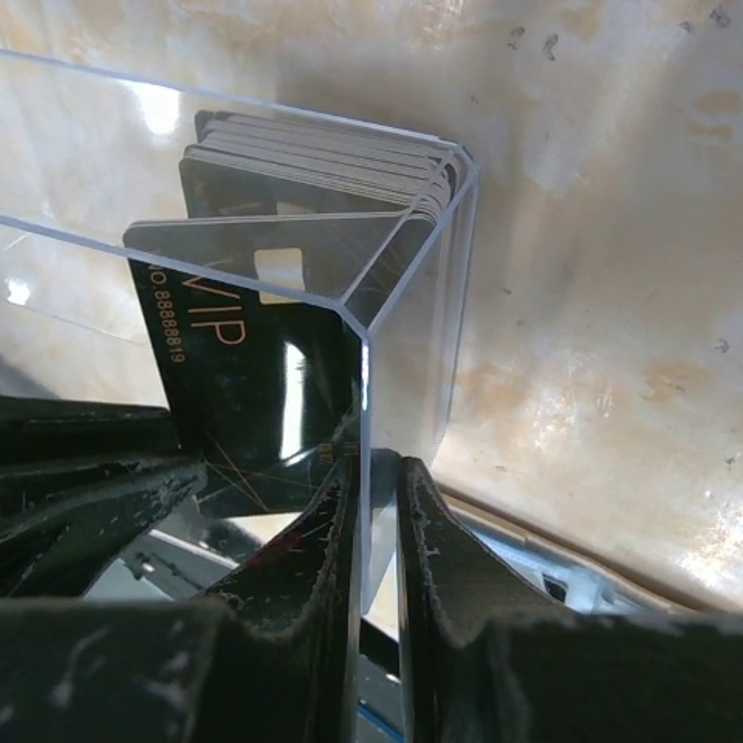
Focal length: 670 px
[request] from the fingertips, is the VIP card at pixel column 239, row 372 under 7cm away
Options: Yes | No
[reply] Yes
